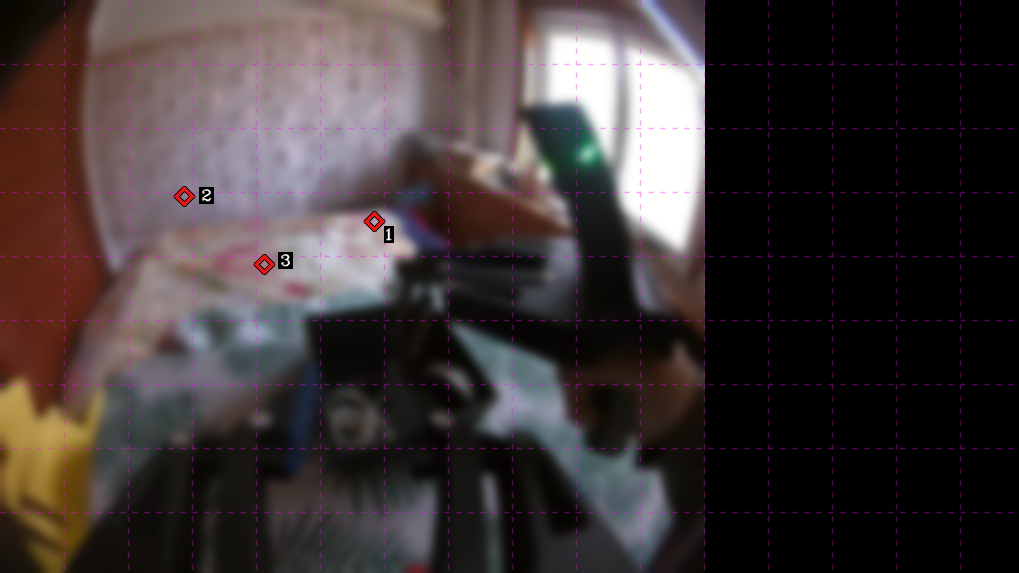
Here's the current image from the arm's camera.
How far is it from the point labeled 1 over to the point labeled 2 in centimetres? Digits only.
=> 135.8
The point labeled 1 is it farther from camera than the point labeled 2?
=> No.
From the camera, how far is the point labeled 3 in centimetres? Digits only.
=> 96.8
